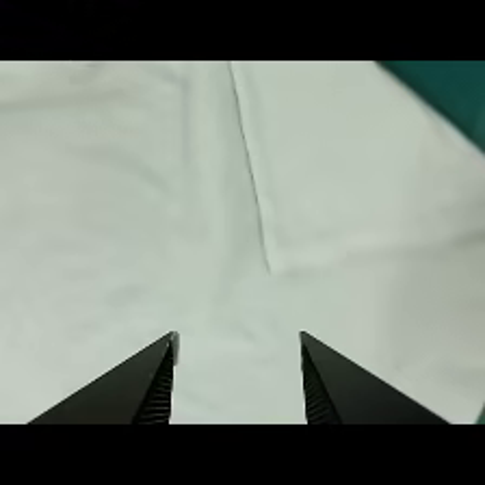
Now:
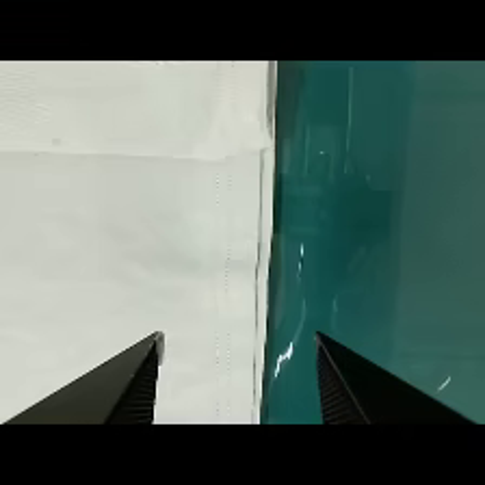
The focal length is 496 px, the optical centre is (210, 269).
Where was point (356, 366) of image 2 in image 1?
on the gripper
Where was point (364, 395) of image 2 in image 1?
on the gripper
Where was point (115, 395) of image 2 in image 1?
on the gripper
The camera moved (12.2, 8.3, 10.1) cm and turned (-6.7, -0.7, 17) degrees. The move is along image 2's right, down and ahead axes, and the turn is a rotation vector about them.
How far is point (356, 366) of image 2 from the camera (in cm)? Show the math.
In image 1: it moves with the camera, so can't triangulate
Depth by eye ≈ 13.4 cm
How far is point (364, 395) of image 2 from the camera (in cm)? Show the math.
In image 1: it moves with the camera, so can't triangulate
Depth by eye ≈ 11.9 cm
